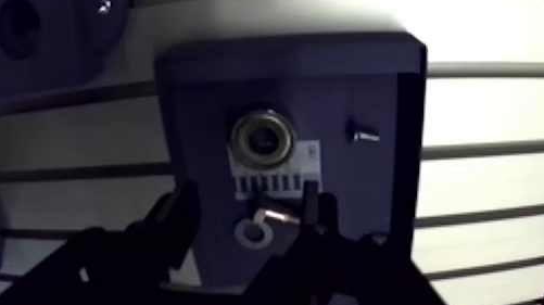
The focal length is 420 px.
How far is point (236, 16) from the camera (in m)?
0.199
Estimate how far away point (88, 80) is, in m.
0.188
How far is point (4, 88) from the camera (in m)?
0.180
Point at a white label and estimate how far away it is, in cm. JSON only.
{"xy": [278, 181], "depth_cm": 23.3}
